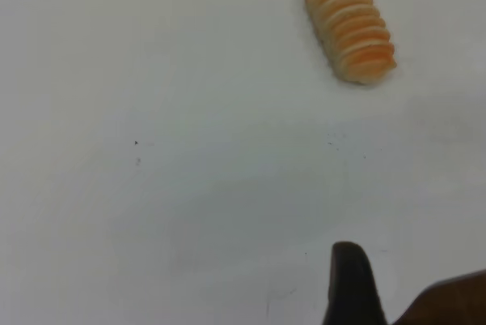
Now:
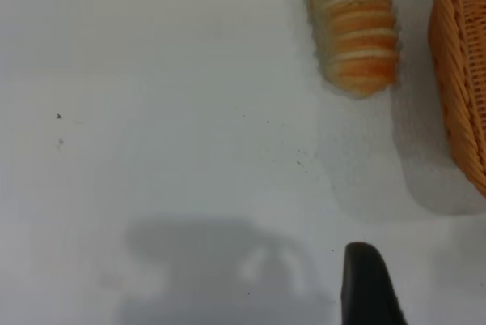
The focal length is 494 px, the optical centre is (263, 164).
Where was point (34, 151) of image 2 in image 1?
[118, 169]
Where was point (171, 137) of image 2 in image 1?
[222, 142]
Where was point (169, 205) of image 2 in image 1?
[227, 192]
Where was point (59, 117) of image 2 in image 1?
[136, 143]
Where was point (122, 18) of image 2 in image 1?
[176, 69]
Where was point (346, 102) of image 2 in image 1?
[361, 93]
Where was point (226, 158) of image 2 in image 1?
[269, 149]
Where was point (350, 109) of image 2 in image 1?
[365, 97]
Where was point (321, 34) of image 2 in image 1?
[328, 46]
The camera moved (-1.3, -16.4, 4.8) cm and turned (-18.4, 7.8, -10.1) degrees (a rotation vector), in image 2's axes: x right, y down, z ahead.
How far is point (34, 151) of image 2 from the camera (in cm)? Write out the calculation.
Same point in image 1: (118, 169)
Lens distortion: small
Without the rotation = (118, 169) rotated by (18.4, -7.8, 10.1) degrees = (46, -34)
Parallax in y = -34 - 151 = -185 px
Pixels from centre = -34 - 164 = -198 px
Depth = (focal length * move down - pixels from centre * move ahead) / parallax = (494 * (-16.4) - (-198) * 4.8) / (-185) = (-8101.6 - (-950.4)) / (-185) = -7151.2 / (-185) = 38.7 cm
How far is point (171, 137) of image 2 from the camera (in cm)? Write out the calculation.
Same point in image 1: (222, 142)
Lens distortion: small
Without the rotation = (222, 142) rotated by (18.4, -7.8, 10.1) degrees = (167, -41)
Parallax in y = -41 - 137 = -178 px
Pixels from centre = -41 - 164 = -205 px
Depth = (focal length * move down - pixels from centre * move ahead) / parallax = (494 * (-16.4) - (-205) * 4.8) / (-178) = (-8101.6 - (-984)) / (-178) = -7117.6 / (-178) = 40.0 cm
